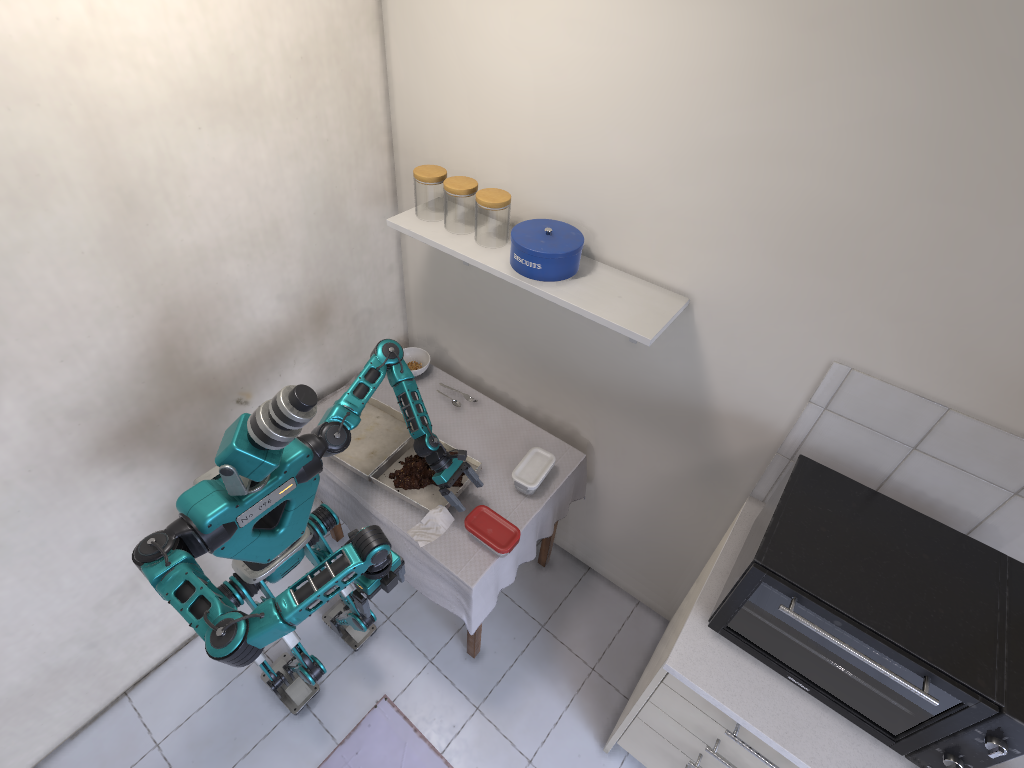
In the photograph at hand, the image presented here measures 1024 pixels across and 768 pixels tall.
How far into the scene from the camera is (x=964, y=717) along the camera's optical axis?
96.4 cm

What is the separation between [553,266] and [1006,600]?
3.962 ft

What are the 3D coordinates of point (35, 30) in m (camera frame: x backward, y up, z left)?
(-0.978, 0.657, 0.886)

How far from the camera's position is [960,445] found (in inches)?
46.56

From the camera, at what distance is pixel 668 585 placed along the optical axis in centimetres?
211.3

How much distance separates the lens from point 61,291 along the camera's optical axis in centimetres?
119.7

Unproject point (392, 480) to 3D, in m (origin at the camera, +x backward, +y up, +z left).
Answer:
(-1.761, -0.323, 0.400)

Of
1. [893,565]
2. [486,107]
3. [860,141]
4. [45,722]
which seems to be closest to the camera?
[860,141]

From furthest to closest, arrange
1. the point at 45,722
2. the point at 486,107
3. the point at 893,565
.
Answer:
the point at 45,722
the point at 486,107
the point at 893,565

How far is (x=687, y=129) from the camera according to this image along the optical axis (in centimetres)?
119.1

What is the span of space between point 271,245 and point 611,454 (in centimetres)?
131.7

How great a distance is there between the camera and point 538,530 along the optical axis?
1.81 m

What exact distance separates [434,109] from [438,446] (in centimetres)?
101.5

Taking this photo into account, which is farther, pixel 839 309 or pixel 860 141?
pixel 839 309

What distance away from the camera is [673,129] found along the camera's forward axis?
1.21 metres

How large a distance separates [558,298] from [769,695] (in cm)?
105.6

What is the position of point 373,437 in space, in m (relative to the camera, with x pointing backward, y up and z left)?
(-1.893, -0.192, 0.498)

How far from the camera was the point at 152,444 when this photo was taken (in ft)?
5.10

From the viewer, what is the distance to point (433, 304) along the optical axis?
82.37 inches

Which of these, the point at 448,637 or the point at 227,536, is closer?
the point at 227,536

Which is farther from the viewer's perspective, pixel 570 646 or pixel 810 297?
pixel 570 646

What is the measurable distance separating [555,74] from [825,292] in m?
0.83

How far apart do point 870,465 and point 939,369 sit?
1.021 ft
